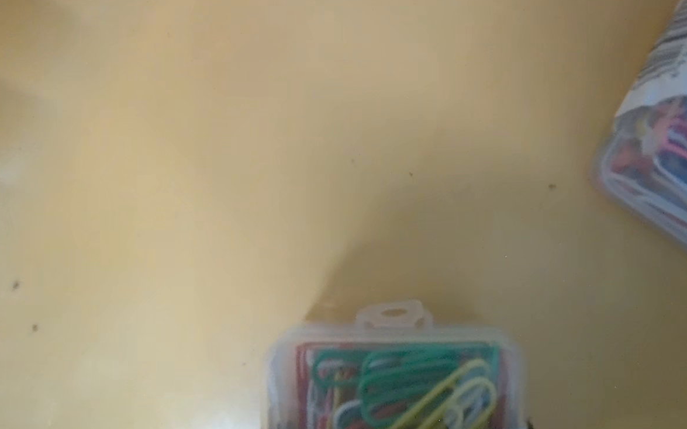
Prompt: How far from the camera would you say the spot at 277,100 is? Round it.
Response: 10 centimeters or so.

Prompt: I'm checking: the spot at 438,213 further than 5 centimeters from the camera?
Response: Yes

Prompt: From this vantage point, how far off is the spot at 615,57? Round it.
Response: 9 centimeters or so.

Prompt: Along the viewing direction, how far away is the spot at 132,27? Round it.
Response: Close to 10 centimeters.

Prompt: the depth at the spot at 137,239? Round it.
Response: 10 centimeters.

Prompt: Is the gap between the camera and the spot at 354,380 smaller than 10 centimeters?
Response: Yes

